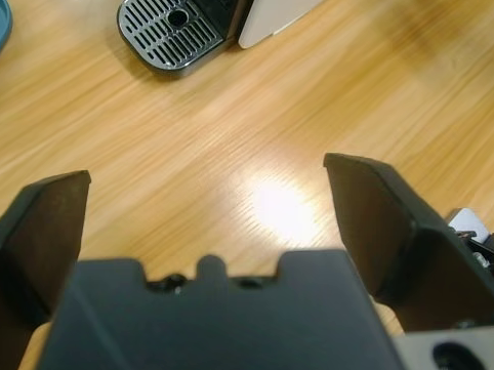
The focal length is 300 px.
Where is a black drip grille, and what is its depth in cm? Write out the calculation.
Position in the image: (169, 46)
Edges: (136, 50), (193, 4)
Span in pixels = √((193 − 136)² + (50 − 4)²) = 73 px
Real span ≈ 7.0 cm
Depth = focal length × real span / span in pixels = 300 × 7.0 / 73 = 28.8 cm
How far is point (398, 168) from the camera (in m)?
0.319
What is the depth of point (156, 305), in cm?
5.0
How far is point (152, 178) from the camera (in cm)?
27.9
